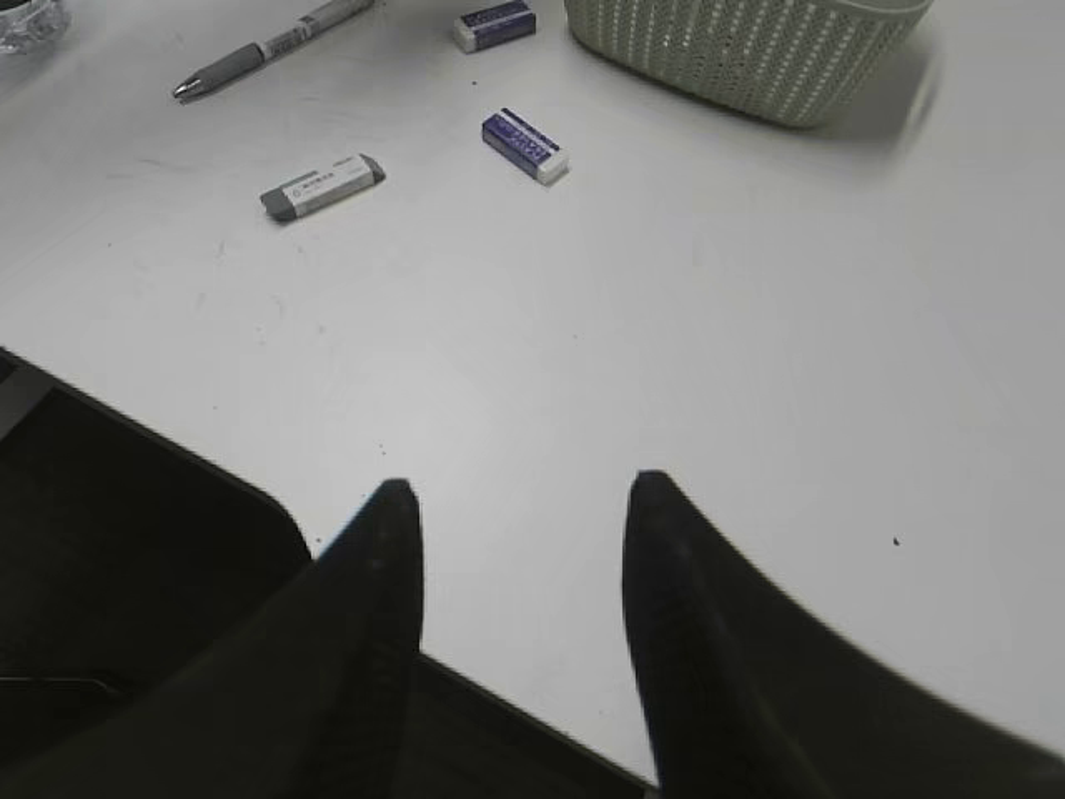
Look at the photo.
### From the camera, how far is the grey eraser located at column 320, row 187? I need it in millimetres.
Roughly 414 mm from the viewpoint.

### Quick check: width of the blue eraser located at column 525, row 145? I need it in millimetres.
I'd say 22 mm.

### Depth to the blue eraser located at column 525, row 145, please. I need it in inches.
Roughly 17.3 in from the viewpoint.

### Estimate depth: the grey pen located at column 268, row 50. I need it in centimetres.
The depth is 46.6 cm.

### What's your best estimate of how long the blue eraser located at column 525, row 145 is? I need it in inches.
around 2.1 in

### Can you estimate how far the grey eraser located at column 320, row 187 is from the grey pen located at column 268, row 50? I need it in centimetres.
I'd say 11.1 cm.

